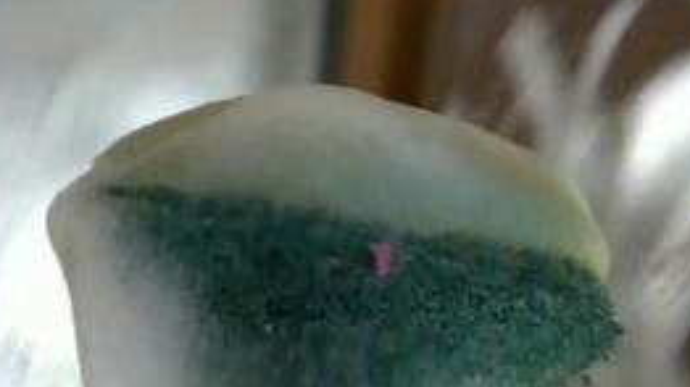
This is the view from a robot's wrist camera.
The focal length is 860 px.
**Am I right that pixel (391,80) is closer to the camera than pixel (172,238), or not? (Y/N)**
N

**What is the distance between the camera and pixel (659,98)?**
Measured from the camera, pixel (659,98) is 0.375 metres away.

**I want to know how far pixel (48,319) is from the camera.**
From the lens, pixel (48,319) is about 0.358 metres away.

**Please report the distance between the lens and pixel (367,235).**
From the viewpoint of this photo, pixel (367,235) is 0.082 metres away.

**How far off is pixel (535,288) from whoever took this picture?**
The distance between the lens and pixel (535,288) is 0.086 metres.

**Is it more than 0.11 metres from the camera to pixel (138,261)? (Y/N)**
N

